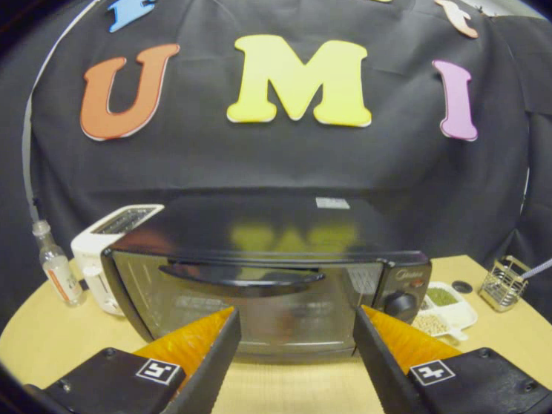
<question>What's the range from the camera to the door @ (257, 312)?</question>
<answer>209 millimeters</answer>
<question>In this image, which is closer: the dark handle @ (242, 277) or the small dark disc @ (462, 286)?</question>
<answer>The dark handle</answer>
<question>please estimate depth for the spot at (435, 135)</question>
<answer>542 millimeters</answer>
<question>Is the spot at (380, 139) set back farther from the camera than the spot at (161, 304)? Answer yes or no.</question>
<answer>Yes</answer>
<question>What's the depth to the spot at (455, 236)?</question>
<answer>617 millimeters</answer>
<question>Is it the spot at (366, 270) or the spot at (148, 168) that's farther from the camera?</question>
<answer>The spot at (148, 168)</answer>
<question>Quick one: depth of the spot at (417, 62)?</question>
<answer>484 millimeters</answer>
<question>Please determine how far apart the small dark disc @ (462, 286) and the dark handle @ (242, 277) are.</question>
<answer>478 millimeters</answer>
